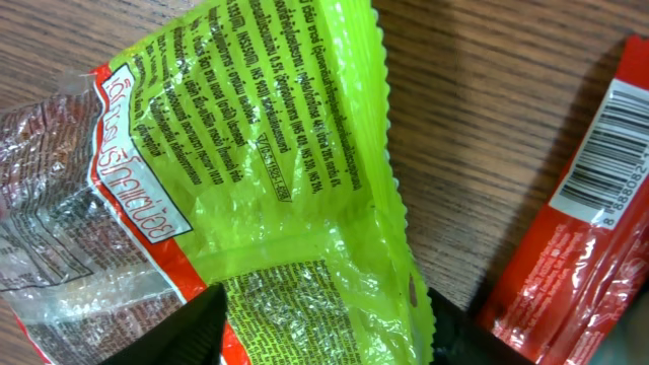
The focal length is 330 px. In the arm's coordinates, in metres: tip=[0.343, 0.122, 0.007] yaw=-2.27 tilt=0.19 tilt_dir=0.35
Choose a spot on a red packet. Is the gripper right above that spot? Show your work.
Red packet: pixel (575, 274)
Going straight down, the gripper lands at: (324, 287)
Error right in the image ≈ 0.067 m
Error up in the image ≈ 0.013 m
Image right, in the arm's axes = (cos(yaw), sin(yaw)) = (cos(-2.27), sin(-2.27)) = (-0.644, -0.765)
Image up, in the arm's axes = (-sin(yaw), cos(yaw)) = (0.765, -0.644)
Move = error right * image right + error up * image up = 0.067 * (-0.644, -0.765) + 0.013 * (0.765, -0.644) = (-0.033, -0.060) m
Goal = tip + move = (0.343, 0.122) + (-0.033, -0.060) = (0.310, 0.062) m
Distance to move = sqrt((-0.033)^2 + (-0.060)^2) = 0.068 m
Lined up (within 0.02 m)? 0.068 >= 0.02, so no
